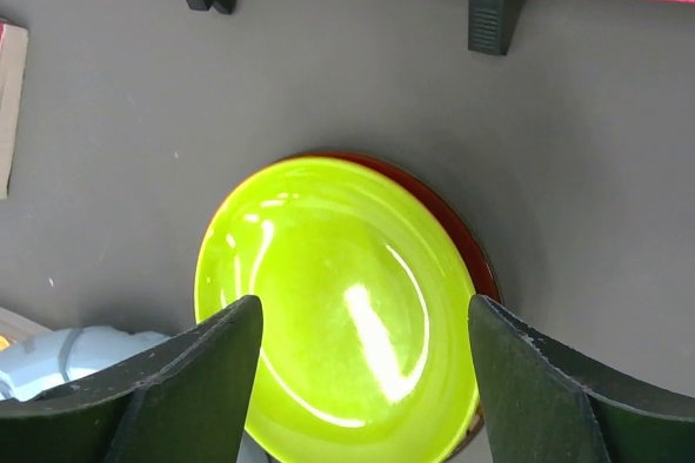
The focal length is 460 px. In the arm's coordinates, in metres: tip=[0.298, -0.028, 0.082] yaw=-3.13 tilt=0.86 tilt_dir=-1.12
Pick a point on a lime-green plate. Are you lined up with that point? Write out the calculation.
Lime-green plate: at (365, 397)
Where the gripper would land if it went straight down: (415, 280)
Error right in the image ≈ -0.028 m
Error up in the image ≈ -0.060 m
Image right, in the arm's axes = (cos(yaw), sin(yaw)) = (cos(-3.13), sin(-3.13)) = (-1.000, -0.012)
Image up, in the arm's axes = (-sin(yaw), cos(yaw)) = (0.012, -1.000)
Move = error right × image right + error up × image up = -0.028 × (-1.000, -0.012) + (-0.060) × (0.012, -1.000) = (0.027, 0.060) m
New position = tip + move = (0.298, -0.028) + (0.027, 0.060) = (0.325, 0.032) m
Length of the move = √(0.027² + 0.060²) = 0.066 m
Lined up (within 0.02 m)? 0.066 ≥ 0.02, so no
